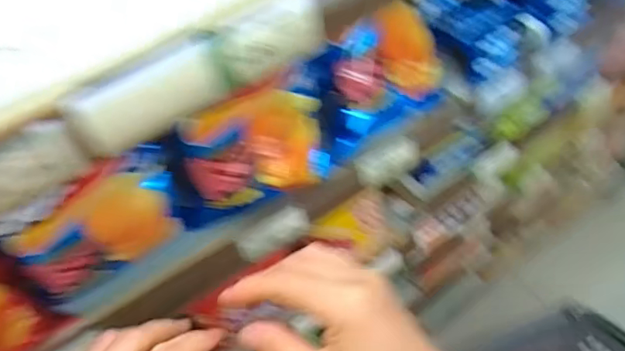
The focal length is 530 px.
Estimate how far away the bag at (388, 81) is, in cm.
48.4
